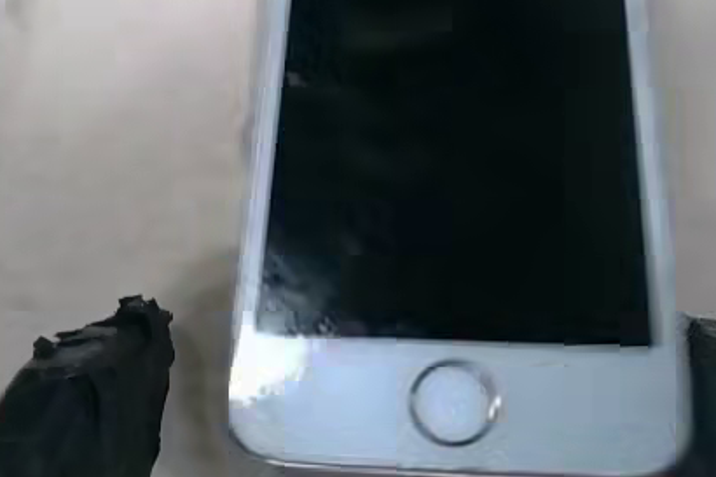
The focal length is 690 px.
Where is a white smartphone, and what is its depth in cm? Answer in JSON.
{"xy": [454, 299], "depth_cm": 8.5}
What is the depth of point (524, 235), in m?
0.09
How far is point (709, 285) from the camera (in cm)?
10.3
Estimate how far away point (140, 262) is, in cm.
11.2
